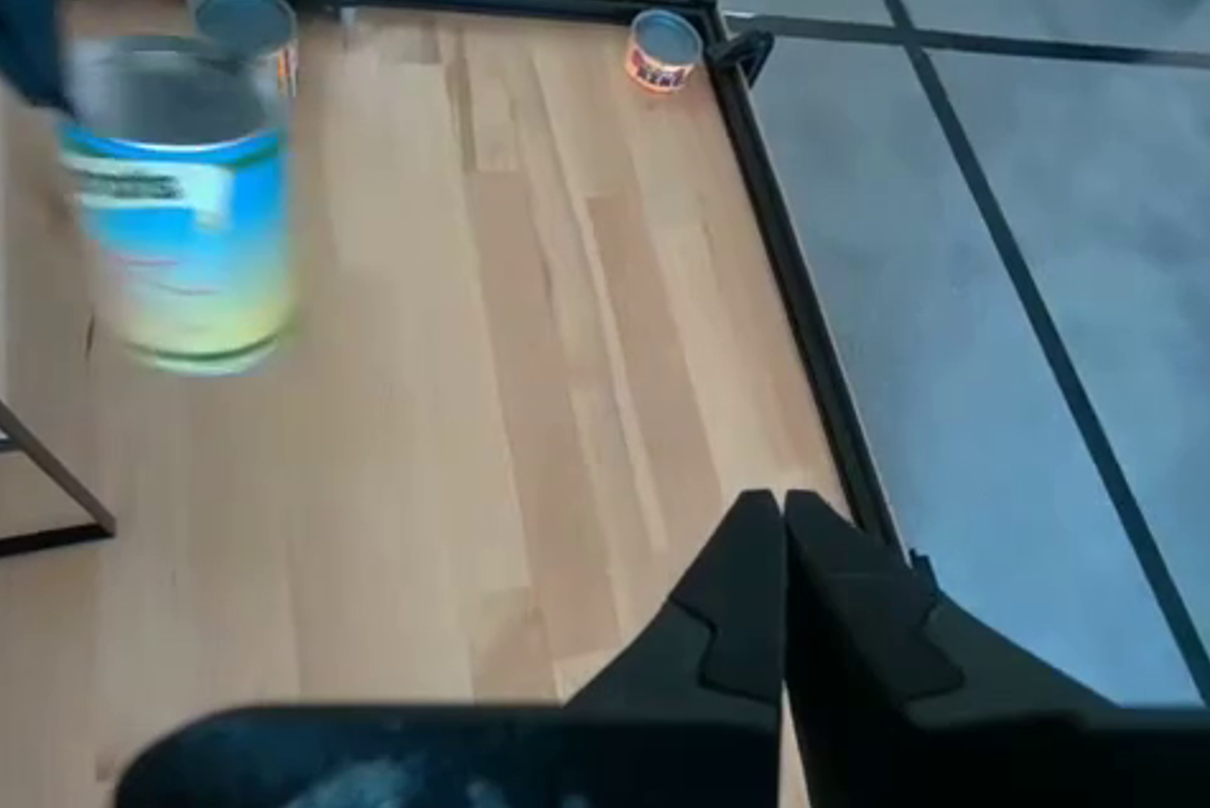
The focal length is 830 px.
Estimate the physical length of the can located at (179, 126) from the picture. (in cm) Number only.
12
What's the range from the camera to the can located at (179, 126)? (in cm) Number only.
25
